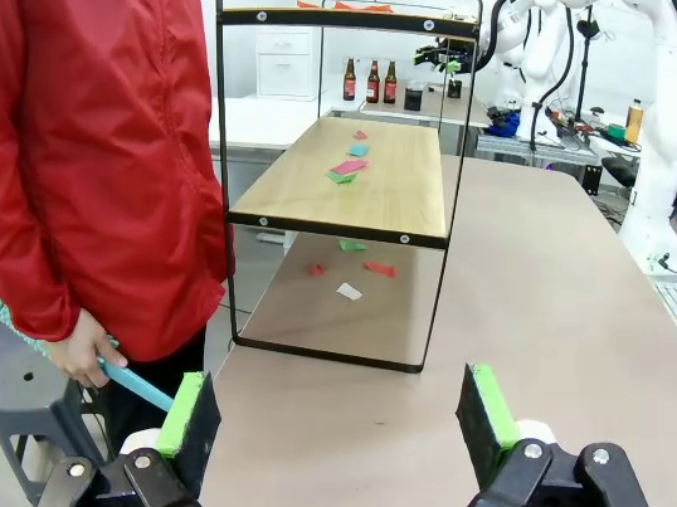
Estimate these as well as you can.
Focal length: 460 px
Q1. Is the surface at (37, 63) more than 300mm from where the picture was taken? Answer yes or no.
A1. Yes.

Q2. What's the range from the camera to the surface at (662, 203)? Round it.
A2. Estimated at 86cm.

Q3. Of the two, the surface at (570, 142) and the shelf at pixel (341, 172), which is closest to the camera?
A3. Pretty sure it's the shelf at pixel (341, 172).

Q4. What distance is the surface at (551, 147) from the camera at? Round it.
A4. Approximately 194cm.

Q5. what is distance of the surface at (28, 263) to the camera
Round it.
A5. It's 45cm away.

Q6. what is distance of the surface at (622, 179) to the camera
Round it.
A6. Its depth is about 242cm.

